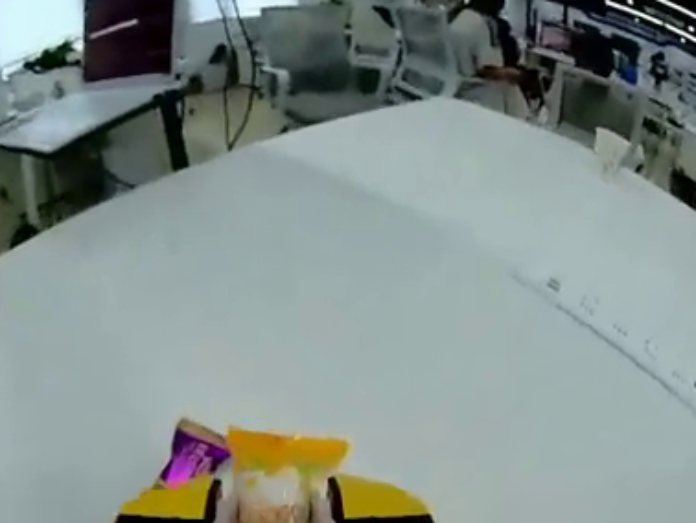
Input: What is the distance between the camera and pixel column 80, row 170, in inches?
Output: Estimated at 74.9 inches.
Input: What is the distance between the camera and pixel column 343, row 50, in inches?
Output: Estimated at 83.8 inches.
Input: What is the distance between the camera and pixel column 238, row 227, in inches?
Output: Estimated at 16.0 inches.
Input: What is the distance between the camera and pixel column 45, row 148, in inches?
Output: Estimated at 16.0 inches.
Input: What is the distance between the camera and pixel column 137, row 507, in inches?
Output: Estimated at 2.7 inches.
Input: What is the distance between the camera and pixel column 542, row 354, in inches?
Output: Estimated at 11.2 inches.
